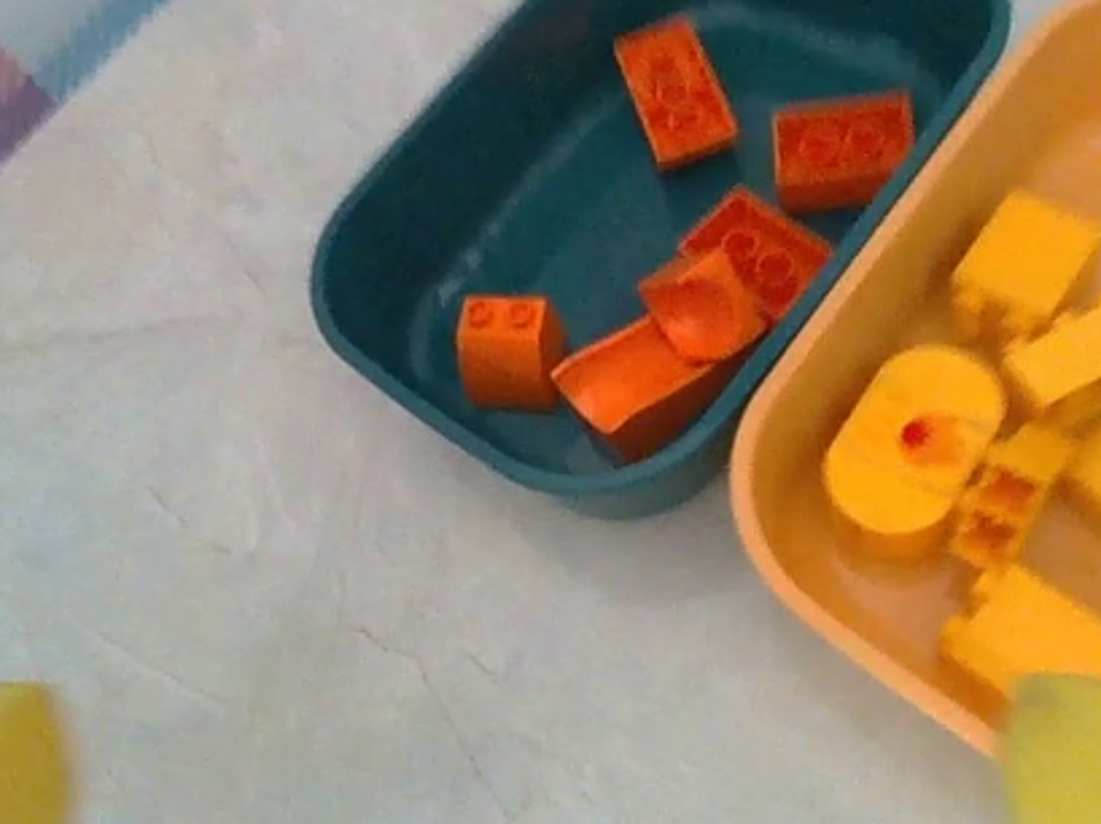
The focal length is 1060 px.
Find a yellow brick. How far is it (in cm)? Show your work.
Pixel: (1026, 259)
Endpoints: (974, 338), (1063, 210)
Span in the image = √((1063 - 974)² + (338 - 210)²) = 156 px
Real span ≈ 4.8 cm
Depth = focal length · real span / span in the image = 1060 · 4.8 / 156 = 32.6 cm
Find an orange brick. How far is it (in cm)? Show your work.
Pixel: (507, 332)
Endpoints: (510, 297), (510, 407)
Span in the image = 407 - 297 = 110 px
Real span ≈ 4.1 cm
Depth = focal length · real span / span in the image = 1060 · 4.1 / 110 = 39.5 cm
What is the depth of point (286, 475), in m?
0.413
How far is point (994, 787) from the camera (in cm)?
29.6
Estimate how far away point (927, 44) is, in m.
0.396
